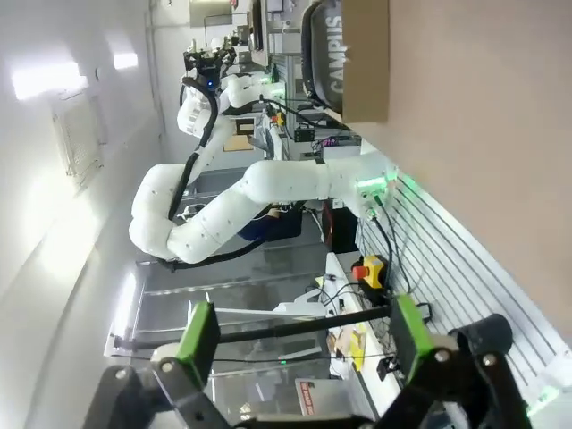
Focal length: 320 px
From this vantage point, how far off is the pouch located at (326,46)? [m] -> 0.521 metres or so.
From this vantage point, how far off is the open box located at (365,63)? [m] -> 0.474 metres or so.
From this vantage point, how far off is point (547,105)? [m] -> 0.209 metres or so.
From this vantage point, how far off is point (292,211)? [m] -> 2.922 metres or so.
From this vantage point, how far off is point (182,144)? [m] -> 5.179 metres or so.
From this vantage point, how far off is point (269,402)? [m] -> 2.574 metres or so.
